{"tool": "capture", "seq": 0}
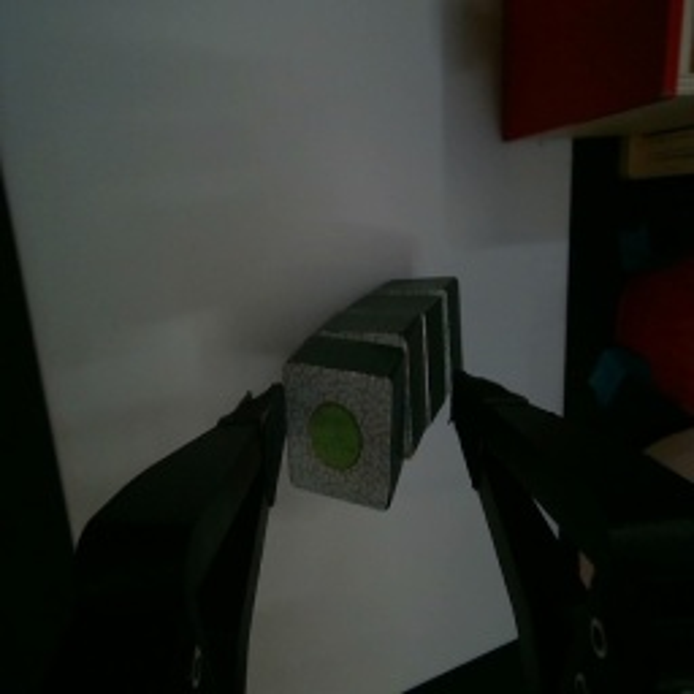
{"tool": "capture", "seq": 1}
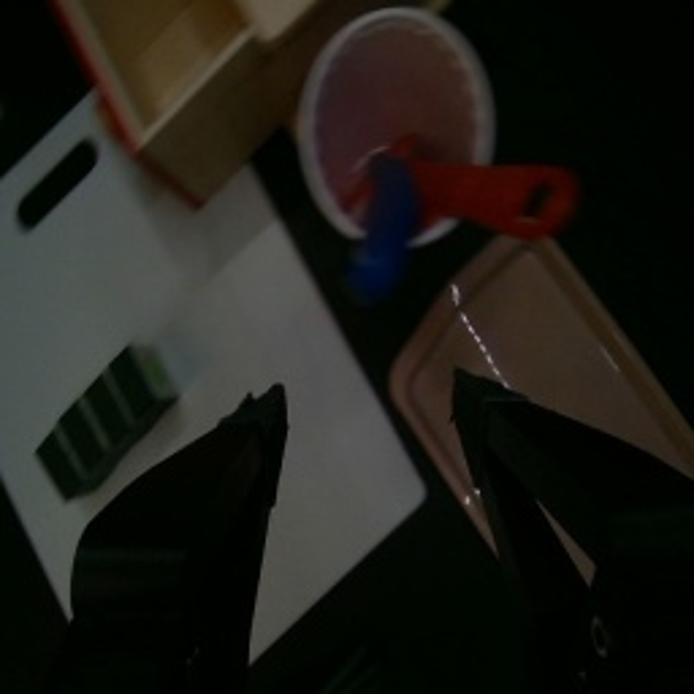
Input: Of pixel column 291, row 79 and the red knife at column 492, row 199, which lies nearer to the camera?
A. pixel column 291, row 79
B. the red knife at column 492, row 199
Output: B. the red knife at column 492, row 199
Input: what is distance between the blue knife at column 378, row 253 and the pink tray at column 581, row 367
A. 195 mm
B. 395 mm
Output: A. 195 mm
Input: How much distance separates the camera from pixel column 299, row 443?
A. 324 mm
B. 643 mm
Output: A. 324 mm
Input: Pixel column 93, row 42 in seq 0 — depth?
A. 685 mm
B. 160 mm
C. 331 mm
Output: B. 160 mm
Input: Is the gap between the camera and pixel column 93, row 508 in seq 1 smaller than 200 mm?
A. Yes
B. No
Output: B. No
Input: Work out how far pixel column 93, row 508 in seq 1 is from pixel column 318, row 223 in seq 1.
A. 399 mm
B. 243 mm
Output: B. 243 mm
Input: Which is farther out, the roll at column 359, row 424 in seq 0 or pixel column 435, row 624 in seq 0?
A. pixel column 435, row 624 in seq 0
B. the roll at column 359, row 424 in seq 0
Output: A. pixel column 435, row 624 in seq 0
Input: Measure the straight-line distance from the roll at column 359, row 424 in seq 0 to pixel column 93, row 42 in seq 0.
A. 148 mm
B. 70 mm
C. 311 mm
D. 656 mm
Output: A. 148 mm
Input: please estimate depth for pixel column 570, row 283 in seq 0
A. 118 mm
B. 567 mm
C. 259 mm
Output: C. 259 mm
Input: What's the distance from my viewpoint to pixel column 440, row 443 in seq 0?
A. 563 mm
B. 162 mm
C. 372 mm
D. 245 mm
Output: D. 245 mm
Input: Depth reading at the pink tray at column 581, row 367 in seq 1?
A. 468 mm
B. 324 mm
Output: B. 324 mm
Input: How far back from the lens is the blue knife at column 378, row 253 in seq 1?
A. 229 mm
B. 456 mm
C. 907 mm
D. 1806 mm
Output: A. 229 mm
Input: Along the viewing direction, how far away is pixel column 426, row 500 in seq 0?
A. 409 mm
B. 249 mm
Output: B. 249 mm
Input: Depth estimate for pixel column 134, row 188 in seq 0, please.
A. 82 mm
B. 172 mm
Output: B. 172 mm
